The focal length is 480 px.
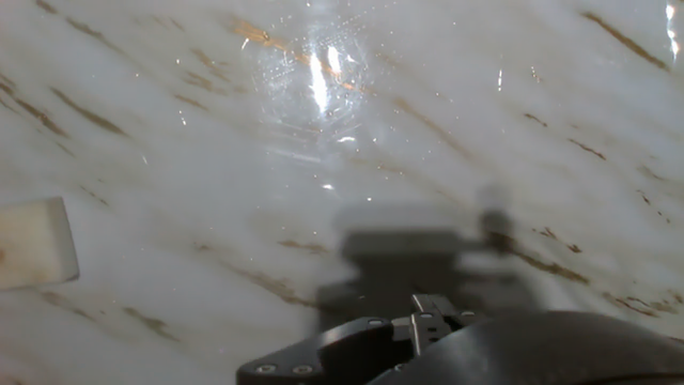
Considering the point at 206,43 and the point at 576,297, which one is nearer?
the point at 206,43

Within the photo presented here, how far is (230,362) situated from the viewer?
43.5cm

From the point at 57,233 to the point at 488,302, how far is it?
1.226ft

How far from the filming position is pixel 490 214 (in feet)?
1.410

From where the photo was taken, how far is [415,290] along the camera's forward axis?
434 mm

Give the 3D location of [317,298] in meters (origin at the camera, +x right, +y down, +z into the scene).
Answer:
(-0.028, 0.093, 0.432)

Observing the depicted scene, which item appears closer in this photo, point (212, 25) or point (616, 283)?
point (212, 25)

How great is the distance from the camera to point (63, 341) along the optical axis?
428mm

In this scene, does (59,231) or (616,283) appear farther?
(616,283)

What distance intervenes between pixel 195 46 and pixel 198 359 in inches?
10.75

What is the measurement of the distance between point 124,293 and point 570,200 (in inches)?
15.81

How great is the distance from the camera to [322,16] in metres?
0.408

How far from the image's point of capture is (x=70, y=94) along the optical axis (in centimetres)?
40.8

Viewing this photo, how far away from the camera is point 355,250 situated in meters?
0.429

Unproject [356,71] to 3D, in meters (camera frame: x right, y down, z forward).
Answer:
(0.007, -0.105, 0.413)

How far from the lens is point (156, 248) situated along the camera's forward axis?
1.386 feet

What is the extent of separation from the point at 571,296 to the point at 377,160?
0.705ft

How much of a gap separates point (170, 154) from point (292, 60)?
0.432 ft

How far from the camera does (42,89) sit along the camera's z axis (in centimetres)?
40.6

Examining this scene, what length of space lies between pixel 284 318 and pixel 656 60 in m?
0.395

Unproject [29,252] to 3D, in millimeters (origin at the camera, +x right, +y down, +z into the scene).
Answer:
(-258, 47, 391)
